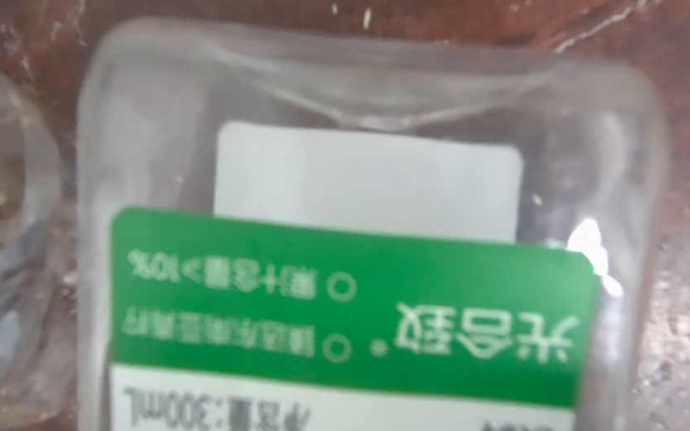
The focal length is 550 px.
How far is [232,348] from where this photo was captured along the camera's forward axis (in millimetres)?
61

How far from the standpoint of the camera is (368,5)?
9.2cm

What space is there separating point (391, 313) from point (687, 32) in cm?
7.1

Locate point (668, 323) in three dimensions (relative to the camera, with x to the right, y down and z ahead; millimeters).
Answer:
(59, 18, 100)

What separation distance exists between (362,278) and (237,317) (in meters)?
0.014

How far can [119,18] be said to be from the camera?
0.096 m

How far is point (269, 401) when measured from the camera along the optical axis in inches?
2.45

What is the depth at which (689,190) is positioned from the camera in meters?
0.094

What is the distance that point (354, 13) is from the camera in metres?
0.092

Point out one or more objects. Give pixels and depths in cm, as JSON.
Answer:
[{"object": "lime-label bottle", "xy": [345, 372], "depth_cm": 6.0}]

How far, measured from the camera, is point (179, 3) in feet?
0.309

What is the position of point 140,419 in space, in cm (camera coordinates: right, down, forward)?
(-2.3, 2.1, 6.5)

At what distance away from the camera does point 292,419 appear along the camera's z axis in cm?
6.2
